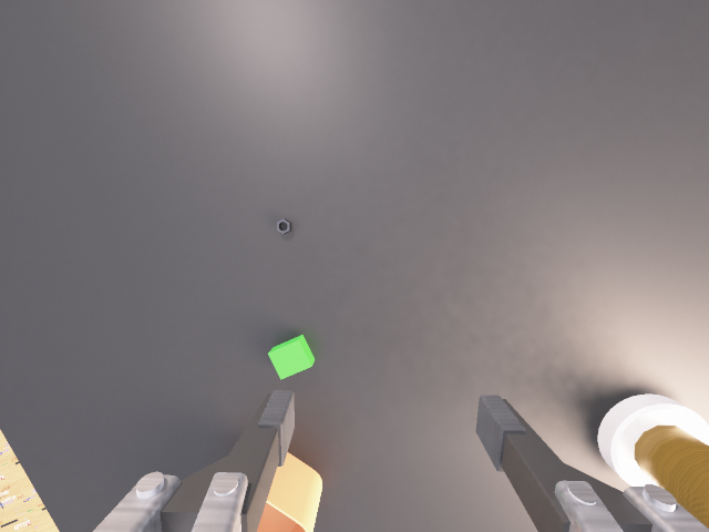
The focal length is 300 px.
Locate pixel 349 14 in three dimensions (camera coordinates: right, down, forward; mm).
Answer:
(-5, -230, 278)

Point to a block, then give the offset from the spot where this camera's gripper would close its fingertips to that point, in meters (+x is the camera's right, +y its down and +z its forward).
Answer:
[291, 357], offset (-0.072, 0.045, 0.205)

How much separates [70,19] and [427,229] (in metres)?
0.41

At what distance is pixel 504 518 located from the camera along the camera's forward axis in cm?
31.9

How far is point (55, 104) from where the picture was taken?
1.008 feet

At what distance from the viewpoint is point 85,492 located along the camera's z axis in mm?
354

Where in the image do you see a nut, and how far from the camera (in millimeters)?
[279,226], 299 millimeters

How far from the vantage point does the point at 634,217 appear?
27.8 cm

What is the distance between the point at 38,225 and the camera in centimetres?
32.3

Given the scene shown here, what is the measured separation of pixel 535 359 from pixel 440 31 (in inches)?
12.63

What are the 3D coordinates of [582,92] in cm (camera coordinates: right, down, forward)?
(20.3, -15.5, 27.0)

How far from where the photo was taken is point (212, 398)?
32.9cm

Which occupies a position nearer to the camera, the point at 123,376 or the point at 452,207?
the point at 452,207

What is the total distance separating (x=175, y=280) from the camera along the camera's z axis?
318mm

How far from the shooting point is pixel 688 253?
0.28 meters

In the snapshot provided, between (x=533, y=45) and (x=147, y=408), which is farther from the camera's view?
(x=147, y=408)

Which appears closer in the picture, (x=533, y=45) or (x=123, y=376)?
(x=533, y=45)

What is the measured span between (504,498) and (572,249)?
0.26 meters

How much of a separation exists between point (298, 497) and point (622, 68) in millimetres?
489
